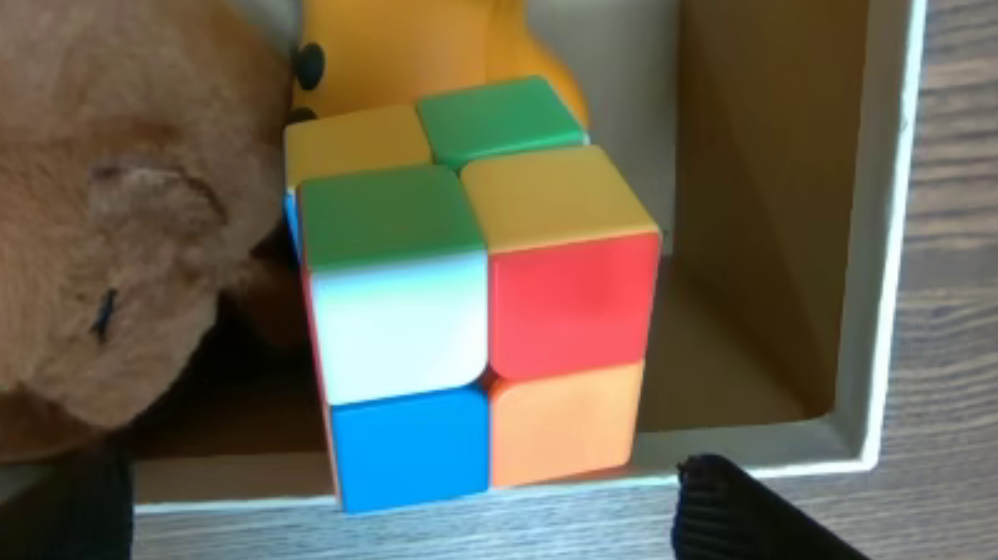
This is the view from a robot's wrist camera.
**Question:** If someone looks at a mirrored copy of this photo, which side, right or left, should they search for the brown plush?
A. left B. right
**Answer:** B

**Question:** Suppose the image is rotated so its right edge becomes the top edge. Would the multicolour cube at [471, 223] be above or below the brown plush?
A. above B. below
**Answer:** A

